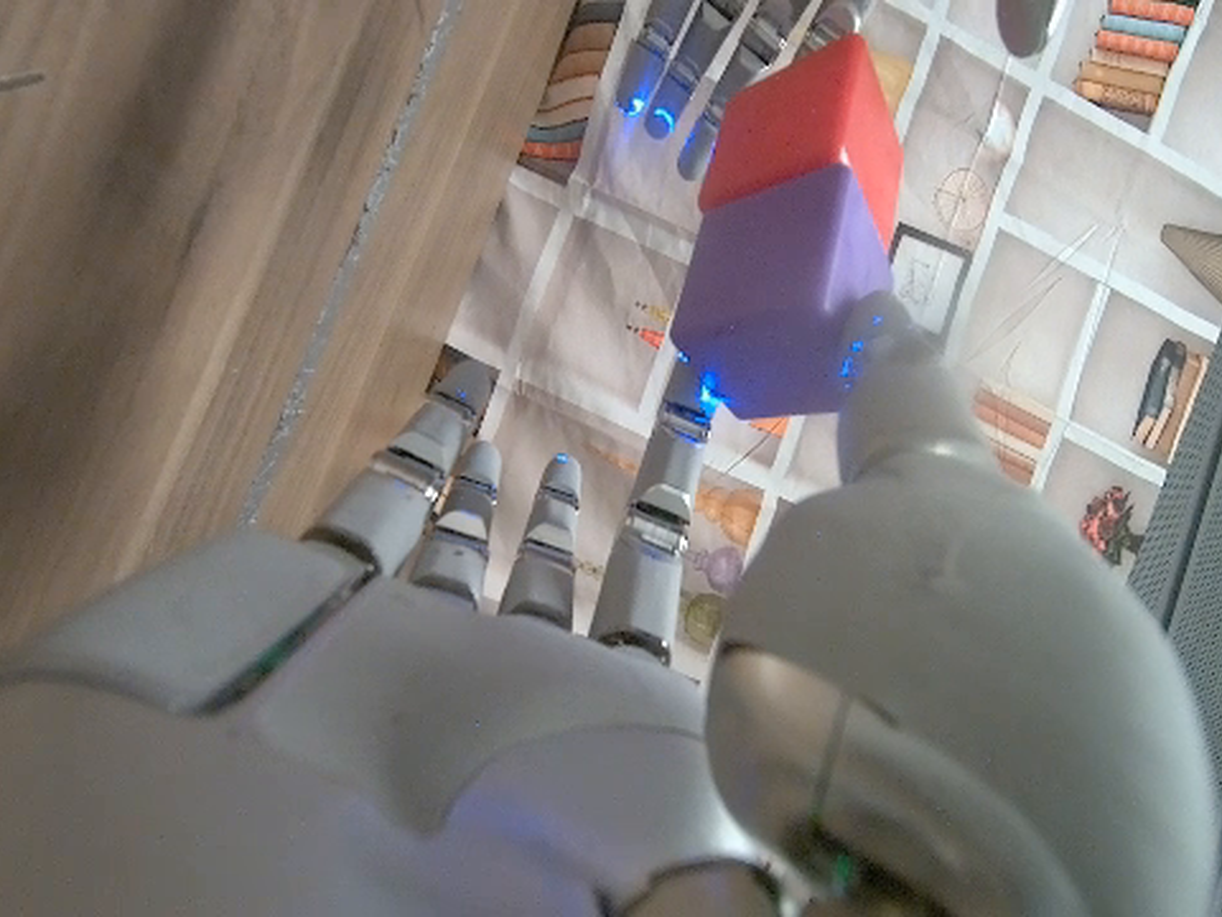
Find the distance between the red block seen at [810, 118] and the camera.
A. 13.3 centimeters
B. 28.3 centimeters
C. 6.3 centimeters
A.
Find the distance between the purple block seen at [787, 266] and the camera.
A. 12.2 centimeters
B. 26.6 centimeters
A.
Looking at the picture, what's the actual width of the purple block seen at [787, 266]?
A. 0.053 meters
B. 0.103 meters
A.
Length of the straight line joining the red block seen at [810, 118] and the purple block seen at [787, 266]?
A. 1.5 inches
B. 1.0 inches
A.
